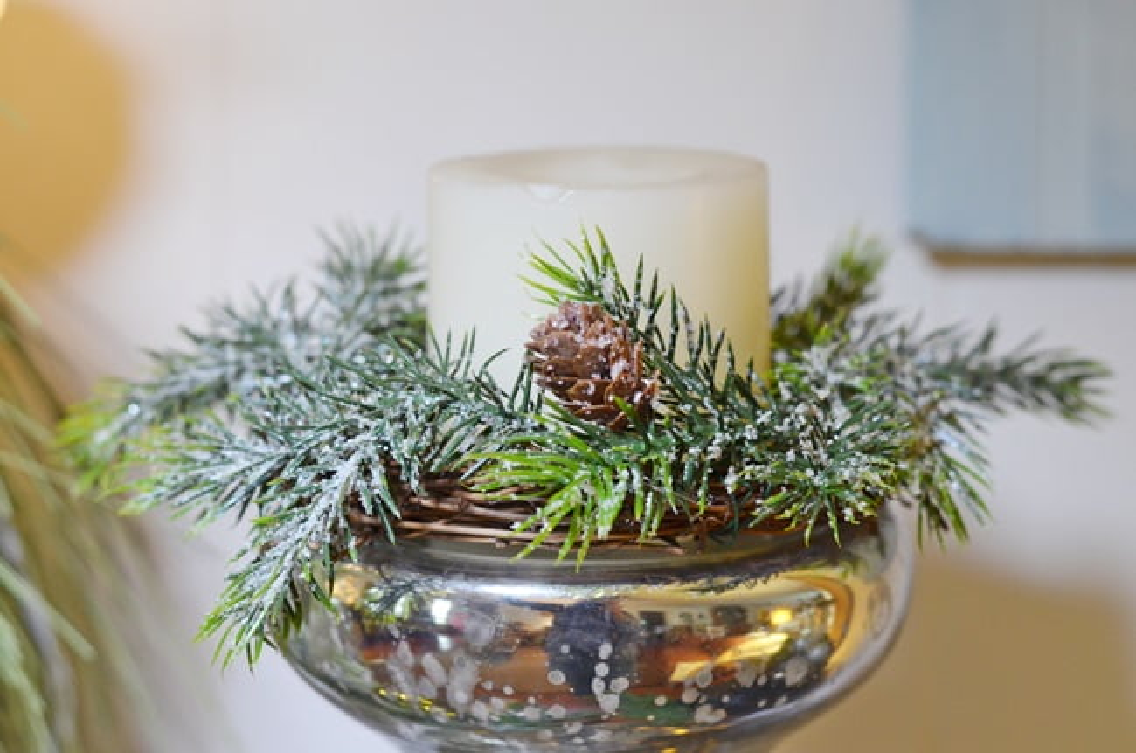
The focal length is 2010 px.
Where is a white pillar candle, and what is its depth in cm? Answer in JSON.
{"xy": [628, 210], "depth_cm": 45.1}
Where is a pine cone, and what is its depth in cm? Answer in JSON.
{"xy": [591, 364], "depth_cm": 41.3}
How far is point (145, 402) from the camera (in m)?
0.529
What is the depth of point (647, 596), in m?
0.415
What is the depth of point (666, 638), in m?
0.414
